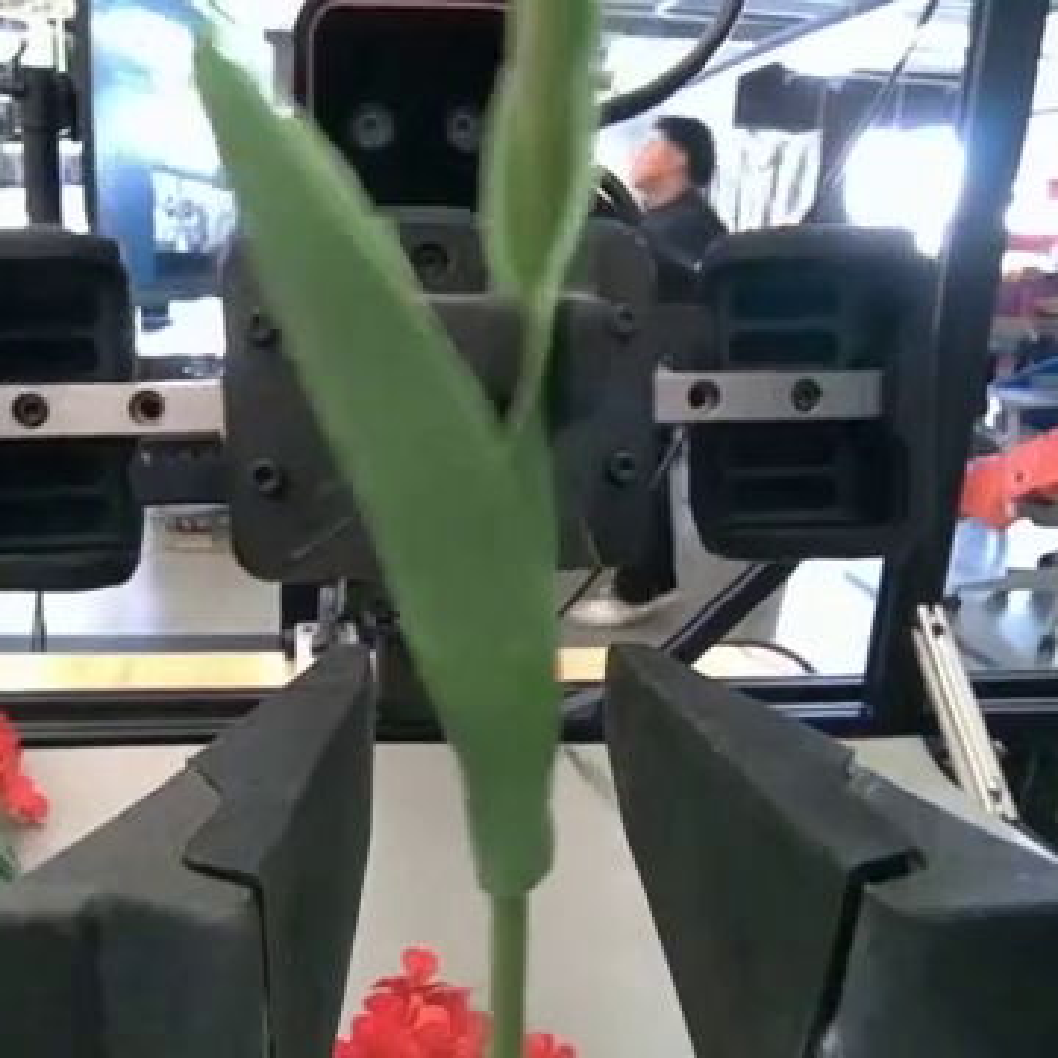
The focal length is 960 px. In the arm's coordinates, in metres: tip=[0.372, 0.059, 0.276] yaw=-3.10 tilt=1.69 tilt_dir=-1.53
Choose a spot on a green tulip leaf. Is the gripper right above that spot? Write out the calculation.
Green tulip leaf: pixel (445, 559)
Going straight down, the gripper lands at: (495, 704)
Gap right in the picture ≈ -0.006 m
Gap up in the picture ≈ -0.007 m (measured parallel to the ground, though from here the point appears above the landing spot)
Picture right, in the arm's axes = (cos(yaw), sin(yaw)) = (cos(-3.10), sin(-3.10)) = (-0.999, -0.042)
Picture up, in the arm's axes = (-sin(yaw), cos(yaw)) = (0.042, -0.999)
Move = gap right × picture right + gap up × picture up = -0.006 × (-0.999, -0.042) + (-0.007) × (0.042, -0.999) = (0.006, 0.007) m
Target = tip + move = (0.372, 0.059) + (0.006, 0.007) = (0.378, 0.066) m
Distance to move = √(0.006² + 0.007²) = 0.009 m
Lined up (within 0.02 m)? 0.009 < 0.02, so yes
